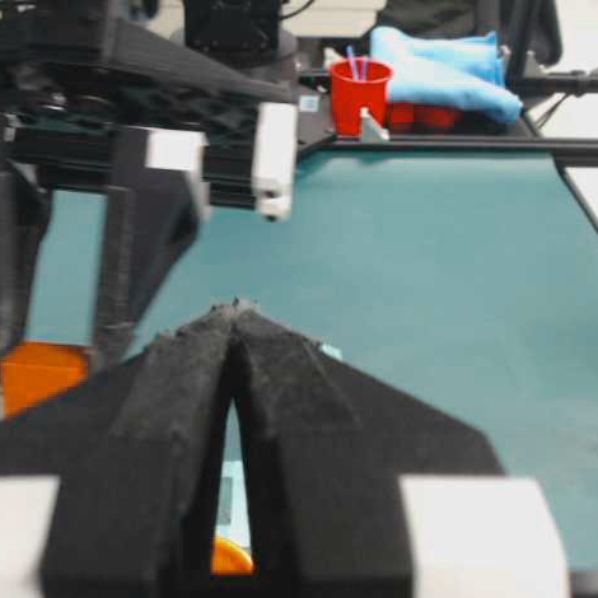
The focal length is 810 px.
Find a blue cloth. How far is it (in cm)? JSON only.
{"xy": [447, 68], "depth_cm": 82.9}
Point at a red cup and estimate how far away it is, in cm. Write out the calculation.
Position in the image: (360, 94)
Edge pixels: (331, 99), (387, 95)
Span in pixels = √((387 - 331)² + (99 - 95)²) = 56 px
Physical span ≈ 5.5 cm
Distance = focal length · physical span / span in pixels = 810 · 5.5 / 56 = 79.6 cm
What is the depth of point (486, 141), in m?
0.749
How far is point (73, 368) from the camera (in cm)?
21.5
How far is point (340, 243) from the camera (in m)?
0.625
